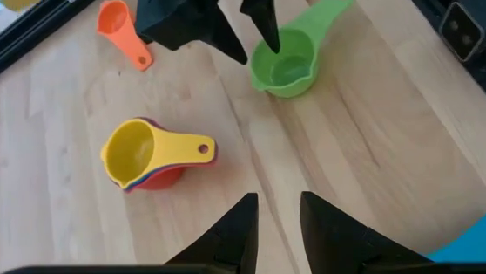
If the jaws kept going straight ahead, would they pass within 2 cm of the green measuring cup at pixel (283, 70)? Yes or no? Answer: no
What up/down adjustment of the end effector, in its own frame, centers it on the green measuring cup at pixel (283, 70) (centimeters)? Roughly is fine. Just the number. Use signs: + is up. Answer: 4
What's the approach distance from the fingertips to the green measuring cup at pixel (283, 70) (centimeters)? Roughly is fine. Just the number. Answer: 25
